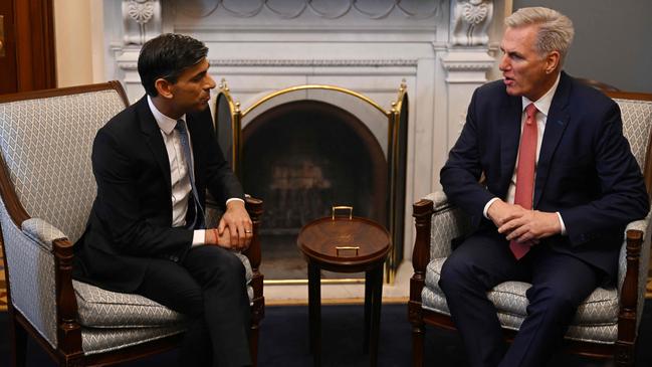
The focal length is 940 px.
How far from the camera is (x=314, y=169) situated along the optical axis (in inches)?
157

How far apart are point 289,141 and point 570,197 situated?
4.72ft

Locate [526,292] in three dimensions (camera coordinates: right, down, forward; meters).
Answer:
(0.58, 0.31, 2.69)

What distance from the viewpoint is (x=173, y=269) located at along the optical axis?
269 cm

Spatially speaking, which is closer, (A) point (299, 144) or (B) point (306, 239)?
(B) point (306, 239)

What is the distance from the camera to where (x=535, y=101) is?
2885 mm

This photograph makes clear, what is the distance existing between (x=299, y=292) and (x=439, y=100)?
3.30 ft

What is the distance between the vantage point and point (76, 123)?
303 cm

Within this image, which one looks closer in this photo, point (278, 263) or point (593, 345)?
point (593, 345)

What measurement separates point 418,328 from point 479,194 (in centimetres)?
46

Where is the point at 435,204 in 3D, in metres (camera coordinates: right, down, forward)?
(0.35, 0.07, 2.99)

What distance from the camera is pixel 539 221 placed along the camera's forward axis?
2.74 m

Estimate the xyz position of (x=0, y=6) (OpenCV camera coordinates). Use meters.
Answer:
(-1.45, -0.79, 4.16)

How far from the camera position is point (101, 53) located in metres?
3.88

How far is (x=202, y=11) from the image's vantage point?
3.85m

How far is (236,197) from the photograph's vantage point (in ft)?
9.62

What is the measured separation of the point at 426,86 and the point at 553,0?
66 cm

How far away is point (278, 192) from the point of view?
3963 millimetres

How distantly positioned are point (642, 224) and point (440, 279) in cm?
61

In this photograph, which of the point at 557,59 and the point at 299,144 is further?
the point at 299,144

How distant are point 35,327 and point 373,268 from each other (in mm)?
1047
